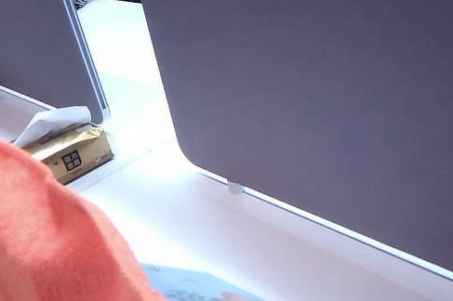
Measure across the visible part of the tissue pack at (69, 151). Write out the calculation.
Actual span ≈ 6.9 cm
Edge pixels: (61, 134), (80, 175)
Apparent span = √((80 − 61)² + (175 − 134)²) = 45 px
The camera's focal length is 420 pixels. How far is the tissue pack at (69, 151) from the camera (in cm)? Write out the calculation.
Depth = focal length × actual span / apparent span = 420 × 6.9 / 45 = 64.4 cm
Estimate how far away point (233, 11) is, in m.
0.427
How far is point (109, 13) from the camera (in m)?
1.569
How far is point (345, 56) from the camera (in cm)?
37.5
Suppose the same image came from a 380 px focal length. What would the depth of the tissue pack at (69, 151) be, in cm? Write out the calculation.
Depth = focal length × actual span / apparent span = 380 × 6.9 / 45 = 58.3 cm
